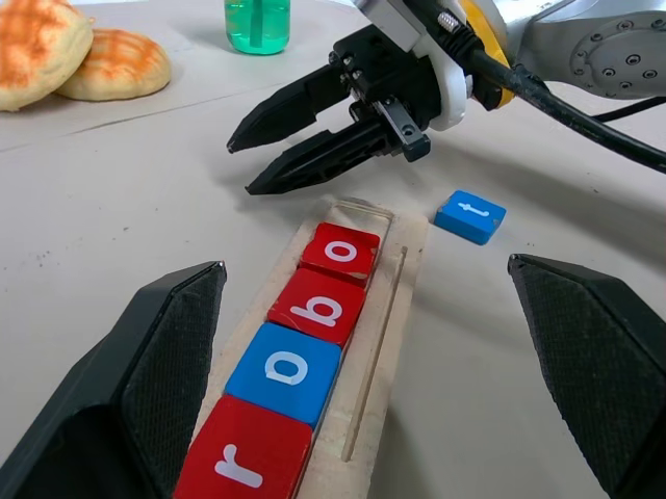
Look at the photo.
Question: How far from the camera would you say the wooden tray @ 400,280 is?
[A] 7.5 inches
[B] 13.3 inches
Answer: A

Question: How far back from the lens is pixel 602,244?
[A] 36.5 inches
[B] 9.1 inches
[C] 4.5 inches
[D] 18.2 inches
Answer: B

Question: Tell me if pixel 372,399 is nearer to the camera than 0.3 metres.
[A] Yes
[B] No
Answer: A

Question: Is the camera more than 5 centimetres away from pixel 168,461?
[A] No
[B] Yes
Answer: B

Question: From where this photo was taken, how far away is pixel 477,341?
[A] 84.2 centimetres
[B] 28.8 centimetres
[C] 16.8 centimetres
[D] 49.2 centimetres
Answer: C

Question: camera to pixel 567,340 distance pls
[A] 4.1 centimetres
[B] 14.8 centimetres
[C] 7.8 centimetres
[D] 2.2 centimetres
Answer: C

